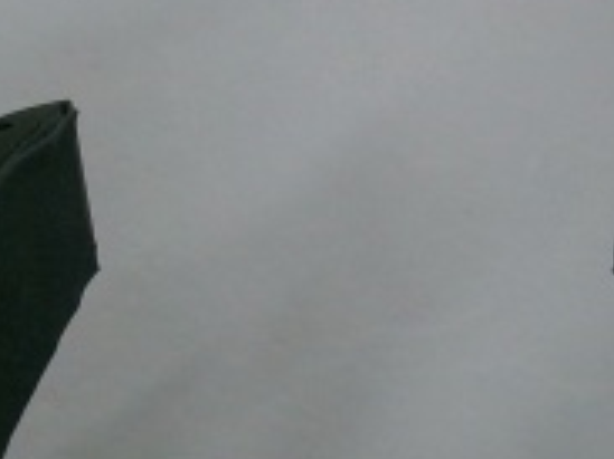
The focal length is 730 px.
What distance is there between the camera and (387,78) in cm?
19.4

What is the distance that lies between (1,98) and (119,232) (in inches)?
1.81

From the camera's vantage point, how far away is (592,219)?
0.609 feet

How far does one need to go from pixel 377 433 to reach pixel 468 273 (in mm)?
45

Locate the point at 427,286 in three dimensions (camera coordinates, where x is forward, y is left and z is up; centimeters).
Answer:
(17.2, -2.9, -1.3)

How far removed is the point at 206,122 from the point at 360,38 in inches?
1.98

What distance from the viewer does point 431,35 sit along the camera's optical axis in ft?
0.664

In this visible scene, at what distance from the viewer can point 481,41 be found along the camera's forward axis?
0.669ft

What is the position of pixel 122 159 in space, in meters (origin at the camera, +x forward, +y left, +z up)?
(0.174, 0.044, 0.017)

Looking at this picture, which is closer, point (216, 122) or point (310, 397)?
point (310, 397)

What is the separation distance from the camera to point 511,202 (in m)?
0.184

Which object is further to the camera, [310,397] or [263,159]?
[263,159]

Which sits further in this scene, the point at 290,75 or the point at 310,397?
the point at 290,75

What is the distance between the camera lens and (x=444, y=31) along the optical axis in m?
0.204

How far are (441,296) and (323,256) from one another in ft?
0.096

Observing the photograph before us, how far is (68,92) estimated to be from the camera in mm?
179

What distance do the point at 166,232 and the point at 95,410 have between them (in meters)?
0.042

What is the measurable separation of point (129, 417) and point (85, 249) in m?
0.059

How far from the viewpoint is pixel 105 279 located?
6.35 inches

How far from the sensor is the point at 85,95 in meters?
0.180

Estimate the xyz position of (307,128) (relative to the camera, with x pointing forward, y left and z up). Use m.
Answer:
(0.185, 0.000, 0.026)
